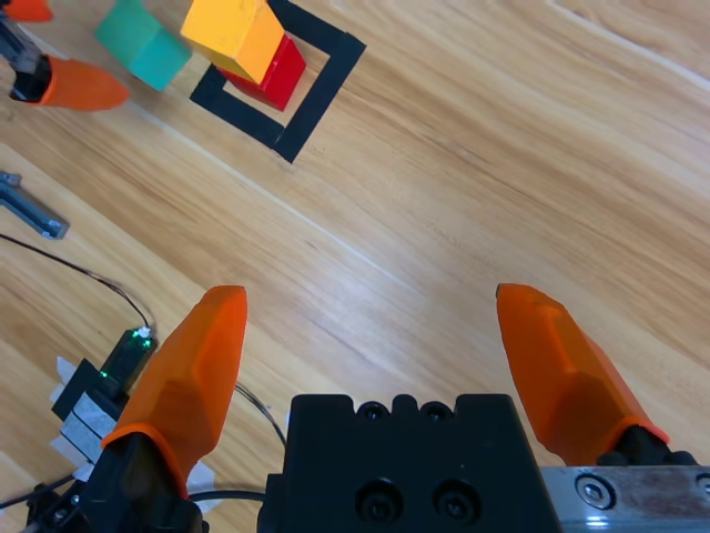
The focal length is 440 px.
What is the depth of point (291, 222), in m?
0.33
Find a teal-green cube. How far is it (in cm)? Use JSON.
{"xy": [131, 33], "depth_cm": 30.6}
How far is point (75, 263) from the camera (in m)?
0.36
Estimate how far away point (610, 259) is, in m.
0.29
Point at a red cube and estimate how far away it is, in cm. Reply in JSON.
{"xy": [274, 91], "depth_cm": 30.4}
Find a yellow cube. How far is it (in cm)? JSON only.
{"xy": [237, 33], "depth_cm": 25.1}
